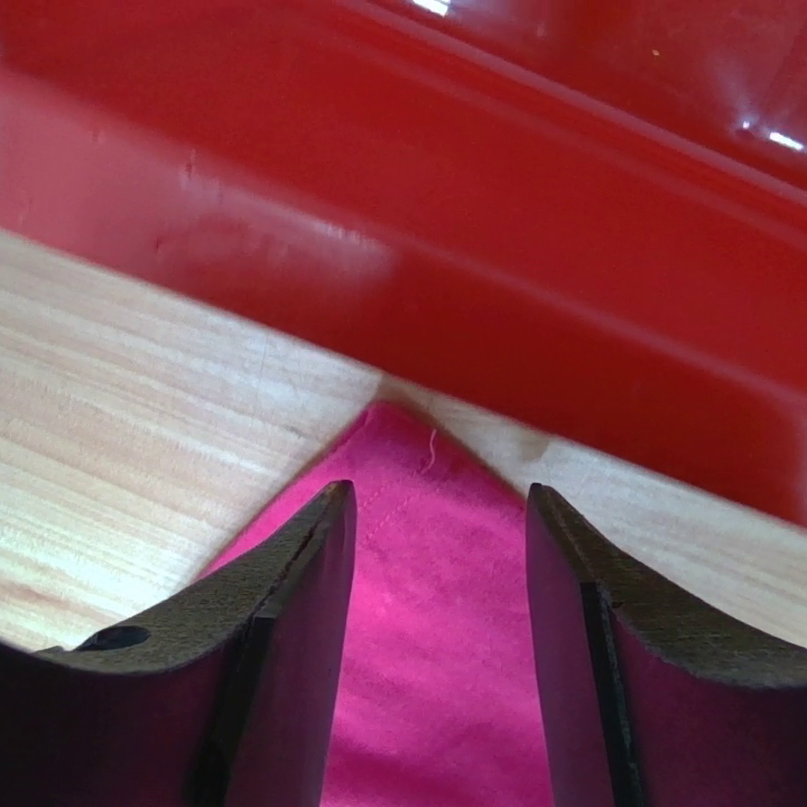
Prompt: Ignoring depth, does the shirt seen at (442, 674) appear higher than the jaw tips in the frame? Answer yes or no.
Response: No

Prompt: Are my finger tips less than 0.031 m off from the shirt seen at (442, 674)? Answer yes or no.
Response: No

